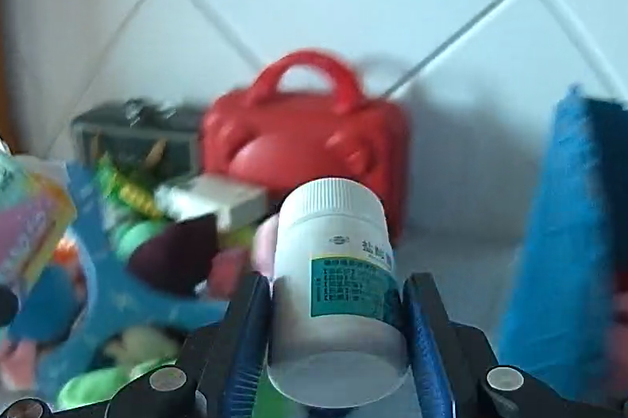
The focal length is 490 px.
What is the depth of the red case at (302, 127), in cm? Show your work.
Real size ≈ 29.0 cm
Edges: (219, 98), (406, 164)
Size in pixels = √((406 − 219)² + (164 − 98)²) = 198 px
Depth = focal length × real size ÷ size in pixels = 490 × 29.0 ÷ 198 = 71.8 cm
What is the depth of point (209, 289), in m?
0.484
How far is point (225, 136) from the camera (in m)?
0.682
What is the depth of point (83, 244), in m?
0.415
